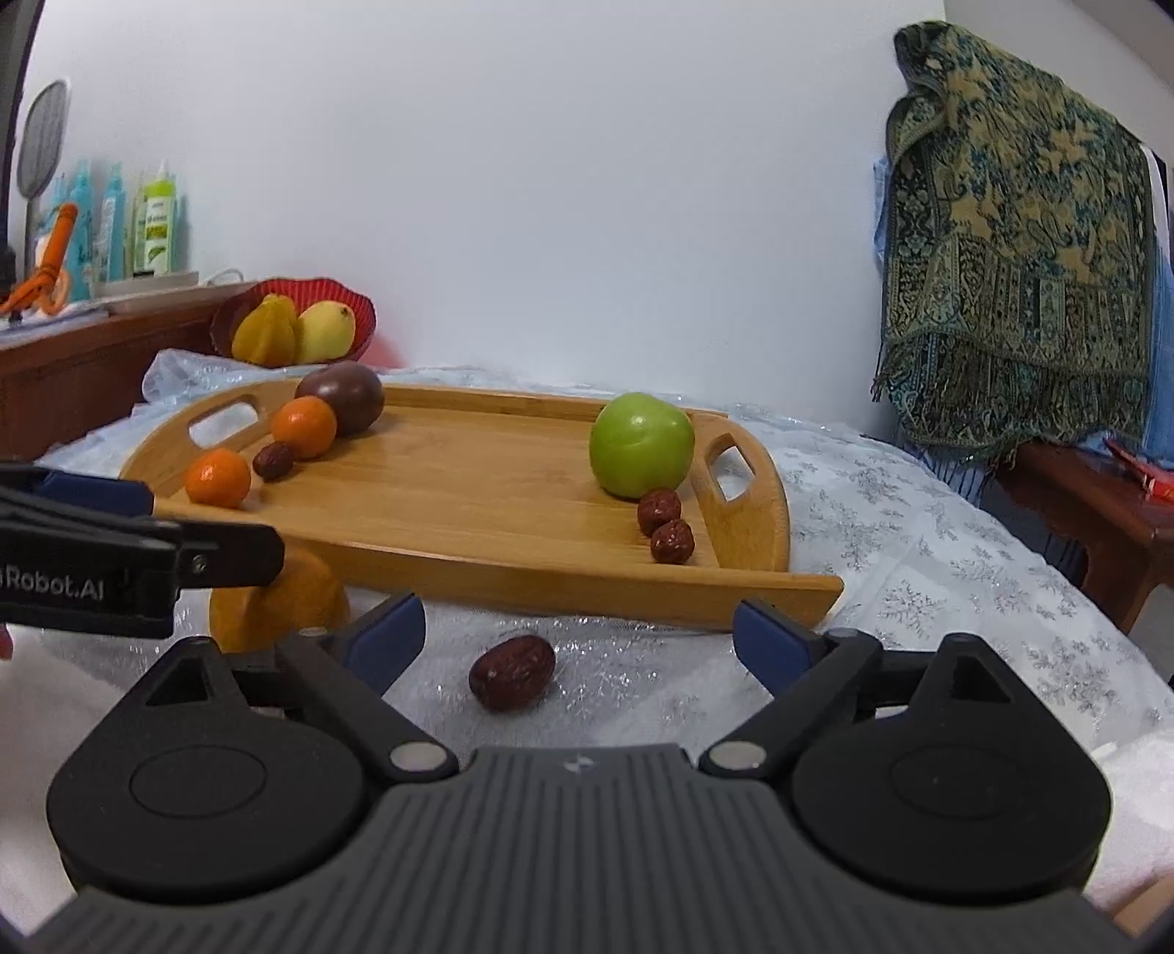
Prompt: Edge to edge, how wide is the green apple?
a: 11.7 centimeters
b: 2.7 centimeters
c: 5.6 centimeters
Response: c: 5.6 centimeters

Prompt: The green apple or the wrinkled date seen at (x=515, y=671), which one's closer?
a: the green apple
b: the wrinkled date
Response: b: the wrinkled date

